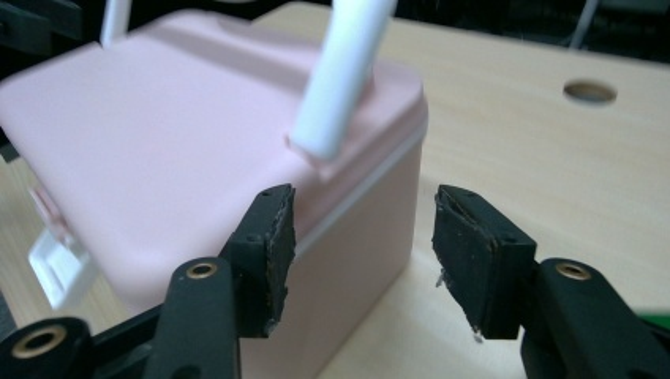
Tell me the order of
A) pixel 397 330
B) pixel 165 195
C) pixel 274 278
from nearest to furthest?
pixel 274 278 < pixel 165 195 < pixel 397 330

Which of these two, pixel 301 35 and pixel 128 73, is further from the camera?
pixel 301 35

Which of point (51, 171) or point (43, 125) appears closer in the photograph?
point (51, 171)

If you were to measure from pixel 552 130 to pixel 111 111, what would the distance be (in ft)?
1.207

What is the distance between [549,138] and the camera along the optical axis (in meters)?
0.329

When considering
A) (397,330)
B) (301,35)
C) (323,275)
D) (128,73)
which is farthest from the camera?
(301,35)

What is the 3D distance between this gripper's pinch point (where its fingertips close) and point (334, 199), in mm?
33

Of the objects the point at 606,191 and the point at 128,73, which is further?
the point at 606,191

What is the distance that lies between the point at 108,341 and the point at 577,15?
217.7cm

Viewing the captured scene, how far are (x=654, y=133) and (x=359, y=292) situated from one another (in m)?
0.321

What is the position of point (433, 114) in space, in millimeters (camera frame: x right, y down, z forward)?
(110, -83, 376)

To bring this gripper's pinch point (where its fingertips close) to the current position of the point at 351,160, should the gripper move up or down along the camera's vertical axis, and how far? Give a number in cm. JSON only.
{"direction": "up", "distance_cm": 2.1}

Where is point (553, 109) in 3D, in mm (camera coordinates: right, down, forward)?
(230, -84, 356)

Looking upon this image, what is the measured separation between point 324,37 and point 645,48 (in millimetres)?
1637

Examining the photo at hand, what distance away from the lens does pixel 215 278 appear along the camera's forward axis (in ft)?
0.213

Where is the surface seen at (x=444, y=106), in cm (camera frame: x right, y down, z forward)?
(12.5, -9.4, 38.3)

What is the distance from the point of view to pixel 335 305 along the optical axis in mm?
194

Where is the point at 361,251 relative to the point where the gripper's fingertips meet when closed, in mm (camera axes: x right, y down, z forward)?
(6, 26, 77)

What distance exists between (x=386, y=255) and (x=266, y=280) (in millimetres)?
156

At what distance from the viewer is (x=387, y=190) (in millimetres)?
183

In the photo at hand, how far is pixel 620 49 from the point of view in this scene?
4.799ft

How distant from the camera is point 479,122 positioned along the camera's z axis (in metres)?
0.358

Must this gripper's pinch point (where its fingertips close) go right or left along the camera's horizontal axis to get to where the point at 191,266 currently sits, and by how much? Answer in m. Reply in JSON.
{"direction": "left", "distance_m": 0.037}

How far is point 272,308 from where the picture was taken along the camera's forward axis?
0.075 metres

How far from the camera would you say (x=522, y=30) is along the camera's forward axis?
1.701m

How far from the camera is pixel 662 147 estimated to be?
30.2 centimetres
